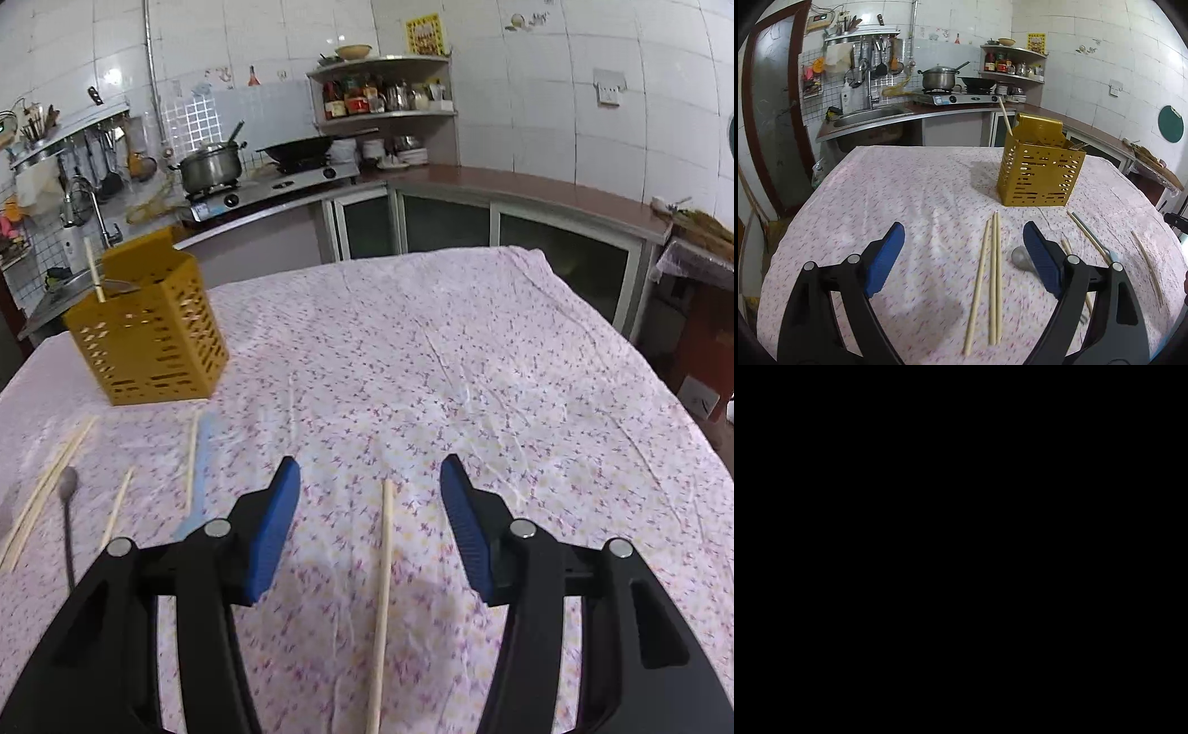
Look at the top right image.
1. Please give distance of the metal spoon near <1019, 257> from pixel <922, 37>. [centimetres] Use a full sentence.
In the real scene, the metal spoon near <1019, 257> and pixel <922, 37> are separated by 166.4 cm, point to point.
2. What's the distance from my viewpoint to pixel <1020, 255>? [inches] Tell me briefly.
Pixel <1020, 255> appears at a camera distance of 8.9 in.
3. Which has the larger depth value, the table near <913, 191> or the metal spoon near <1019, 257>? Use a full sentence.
Of the table near <913, 191> and the metal spoon near <1019, 257>, the one with the larger depth is the table.
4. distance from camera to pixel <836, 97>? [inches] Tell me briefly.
The distance between the lens and pixel <836, 97> is 37.1 in.
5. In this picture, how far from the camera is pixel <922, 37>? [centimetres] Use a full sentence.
Seen from the camera, pixel <922, 37> lies at a depth of 110.0 cm.
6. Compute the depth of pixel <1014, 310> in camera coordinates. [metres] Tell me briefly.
Pixel <1014, 310> is at a depth of 0.161 m.
